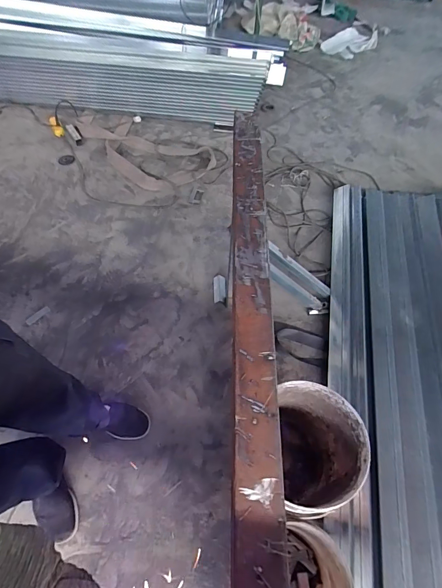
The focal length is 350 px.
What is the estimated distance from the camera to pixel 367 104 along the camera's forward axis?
6.347 ft

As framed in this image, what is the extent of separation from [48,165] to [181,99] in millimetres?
841

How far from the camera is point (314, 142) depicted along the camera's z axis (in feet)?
6.308

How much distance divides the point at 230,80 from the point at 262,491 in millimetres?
2028

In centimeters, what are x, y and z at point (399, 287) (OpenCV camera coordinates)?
(75.6, -2.7, 148.6)

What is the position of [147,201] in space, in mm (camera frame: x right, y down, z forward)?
(-371, -466, 1765)

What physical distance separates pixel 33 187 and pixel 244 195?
1389 mm

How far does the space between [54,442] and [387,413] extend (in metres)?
1.114

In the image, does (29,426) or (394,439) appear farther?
(394,439)

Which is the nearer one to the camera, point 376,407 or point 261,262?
point 261,262

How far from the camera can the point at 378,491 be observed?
3.673 ft

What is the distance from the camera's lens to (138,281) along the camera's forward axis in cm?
152.1

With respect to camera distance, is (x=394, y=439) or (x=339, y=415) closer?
(x=339, y=415)

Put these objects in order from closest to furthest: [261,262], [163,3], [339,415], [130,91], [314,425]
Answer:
1. [261,262]
2. [339,415]
3. [314,425]
4. [163,3]
5. [130,91]

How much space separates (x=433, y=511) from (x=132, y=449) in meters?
0.939

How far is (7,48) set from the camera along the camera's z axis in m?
1.834

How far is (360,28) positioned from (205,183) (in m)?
1.394

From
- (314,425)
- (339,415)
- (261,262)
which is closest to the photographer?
(261,262)

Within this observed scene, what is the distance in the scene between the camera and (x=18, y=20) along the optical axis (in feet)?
5.681

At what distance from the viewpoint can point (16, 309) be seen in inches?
55.91

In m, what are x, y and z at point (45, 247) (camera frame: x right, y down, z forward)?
(-0.797, -0.214, 1.589)

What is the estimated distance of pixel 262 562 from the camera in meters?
0.509

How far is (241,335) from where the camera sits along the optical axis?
0.688 metres
